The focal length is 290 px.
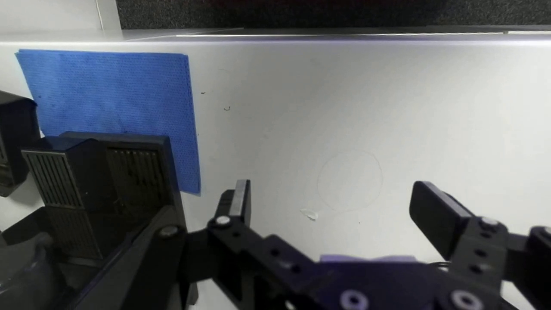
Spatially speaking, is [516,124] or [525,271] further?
[516,124]

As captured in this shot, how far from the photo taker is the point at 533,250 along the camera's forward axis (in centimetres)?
10.7

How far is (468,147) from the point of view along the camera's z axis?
332 mm

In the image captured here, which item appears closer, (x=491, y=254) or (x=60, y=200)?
(x=491, y=254)

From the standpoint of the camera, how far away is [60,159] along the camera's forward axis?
14.55 inches

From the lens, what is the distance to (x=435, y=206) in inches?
5.39

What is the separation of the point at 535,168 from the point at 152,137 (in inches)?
18.32

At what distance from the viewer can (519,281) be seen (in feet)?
0.368

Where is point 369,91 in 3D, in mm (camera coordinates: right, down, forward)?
(111, -71, 332)

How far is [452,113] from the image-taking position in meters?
0.322

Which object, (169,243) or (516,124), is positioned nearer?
(169,243)

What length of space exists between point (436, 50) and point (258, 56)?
18.9 cm

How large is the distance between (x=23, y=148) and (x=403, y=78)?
1.545 feet

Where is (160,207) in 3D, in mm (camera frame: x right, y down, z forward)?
(-165, 80, 442)

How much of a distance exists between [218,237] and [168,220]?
34.0 centimetres

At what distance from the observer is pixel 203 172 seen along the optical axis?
427 mm

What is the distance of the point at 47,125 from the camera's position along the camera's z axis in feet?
1.475

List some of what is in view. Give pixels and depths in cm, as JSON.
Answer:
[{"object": "blue cloth", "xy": [116, 90], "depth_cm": 39.9}]
